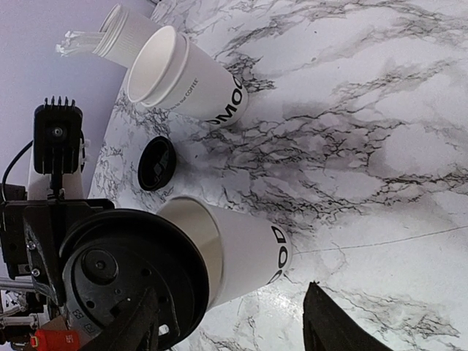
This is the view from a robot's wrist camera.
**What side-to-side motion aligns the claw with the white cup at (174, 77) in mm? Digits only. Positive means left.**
+49

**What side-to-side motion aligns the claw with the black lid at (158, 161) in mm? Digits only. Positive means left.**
+117

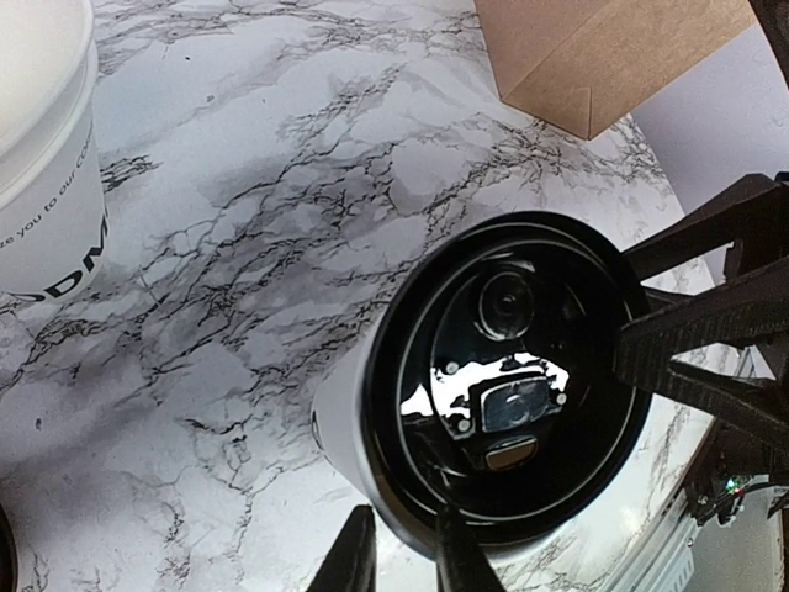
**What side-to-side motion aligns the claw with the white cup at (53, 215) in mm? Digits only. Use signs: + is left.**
+107

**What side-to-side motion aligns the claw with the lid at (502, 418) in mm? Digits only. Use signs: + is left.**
-27

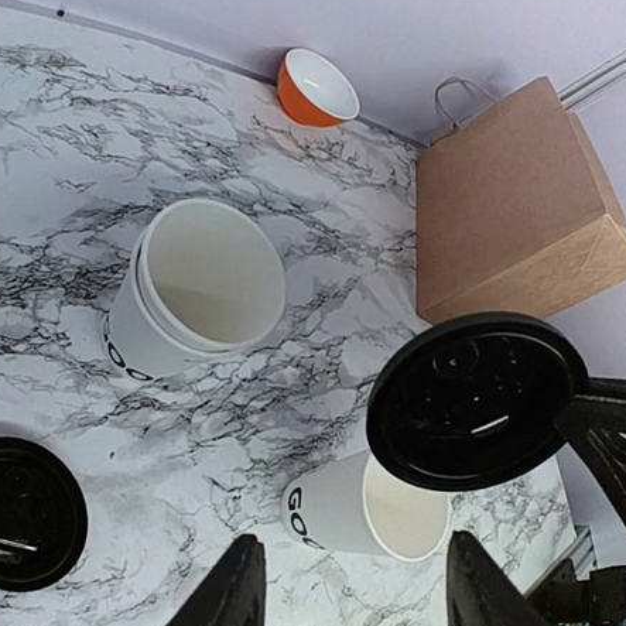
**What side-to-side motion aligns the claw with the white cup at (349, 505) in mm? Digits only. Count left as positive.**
+2

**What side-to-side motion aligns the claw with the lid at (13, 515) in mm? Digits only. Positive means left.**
+201

